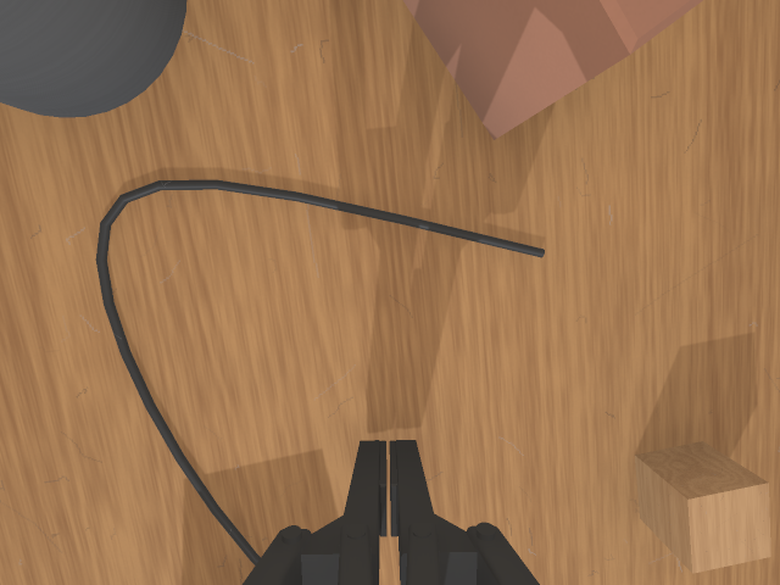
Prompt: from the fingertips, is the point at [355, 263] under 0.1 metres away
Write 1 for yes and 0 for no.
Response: 1

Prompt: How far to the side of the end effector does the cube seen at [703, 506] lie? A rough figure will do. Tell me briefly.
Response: Roughly 0.10 metres right.

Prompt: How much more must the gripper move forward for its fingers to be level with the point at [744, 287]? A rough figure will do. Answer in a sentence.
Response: The point at [744, 287] is 0.02 metres ahead.

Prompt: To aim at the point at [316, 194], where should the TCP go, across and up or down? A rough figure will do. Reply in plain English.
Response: 0.02 metres left and 0.09 metres up to line up with the point at [316, 194].

